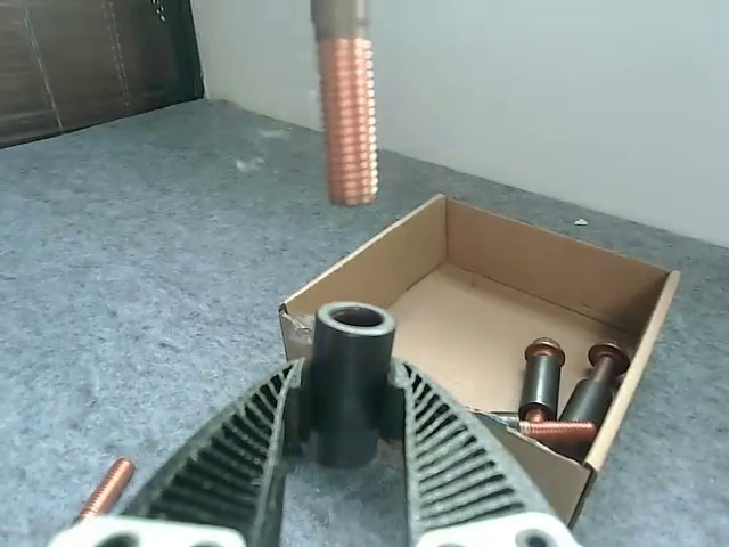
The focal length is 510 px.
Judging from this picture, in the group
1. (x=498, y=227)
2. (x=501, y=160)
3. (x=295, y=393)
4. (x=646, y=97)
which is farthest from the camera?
(x=501, y=160)

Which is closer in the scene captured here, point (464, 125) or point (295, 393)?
point (295, 393)

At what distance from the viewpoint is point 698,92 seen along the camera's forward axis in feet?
1.206

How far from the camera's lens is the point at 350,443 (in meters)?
0.115

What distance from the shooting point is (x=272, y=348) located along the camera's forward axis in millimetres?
300

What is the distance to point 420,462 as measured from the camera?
8.9 centimetres

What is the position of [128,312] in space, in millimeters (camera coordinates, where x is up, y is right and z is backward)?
(-25, -158, -328)

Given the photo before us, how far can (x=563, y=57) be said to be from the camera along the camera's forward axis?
41.4 centimetres

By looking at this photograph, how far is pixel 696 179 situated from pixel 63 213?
51.4 centimetres

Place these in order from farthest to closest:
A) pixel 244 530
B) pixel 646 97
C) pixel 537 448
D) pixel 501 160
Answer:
pixel 501 160
pixel 646 97
pixel 537 448
pixel 244 530

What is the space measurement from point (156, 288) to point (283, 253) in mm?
91

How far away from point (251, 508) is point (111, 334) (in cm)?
27.0

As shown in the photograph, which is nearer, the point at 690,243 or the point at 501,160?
the point at 690,243

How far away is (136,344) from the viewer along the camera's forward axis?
302 millimetres

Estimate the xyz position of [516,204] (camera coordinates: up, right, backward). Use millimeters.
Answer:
(62, 124, -456)

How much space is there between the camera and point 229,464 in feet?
0.288

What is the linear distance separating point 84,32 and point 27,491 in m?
0.550

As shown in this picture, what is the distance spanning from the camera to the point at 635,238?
1.342 feet

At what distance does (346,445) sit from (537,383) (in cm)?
16.2

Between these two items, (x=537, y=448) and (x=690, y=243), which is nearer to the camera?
(x=537, y=448)

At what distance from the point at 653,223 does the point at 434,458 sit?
40.9 cm

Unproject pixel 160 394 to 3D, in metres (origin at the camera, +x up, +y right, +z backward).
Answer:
(-0.063, -0.114, -0.270)

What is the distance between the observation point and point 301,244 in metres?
0.400
